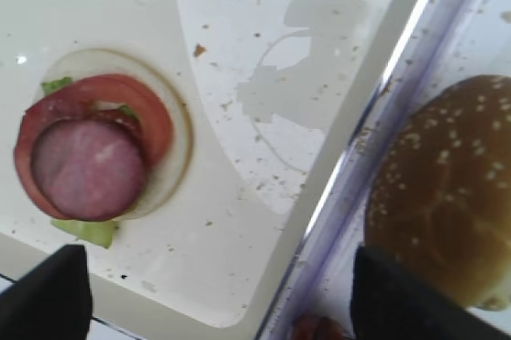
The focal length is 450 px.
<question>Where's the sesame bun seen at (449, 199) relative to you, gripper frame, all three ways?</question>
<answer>right: 72 mm, then up: 10 mm, then forward: 28 mm</answer>
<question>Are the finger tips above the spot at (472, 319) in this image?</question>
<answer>yes</answer>
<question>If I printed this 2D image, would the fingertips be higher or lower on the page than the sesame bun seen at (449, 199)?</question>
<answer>lower</answer>
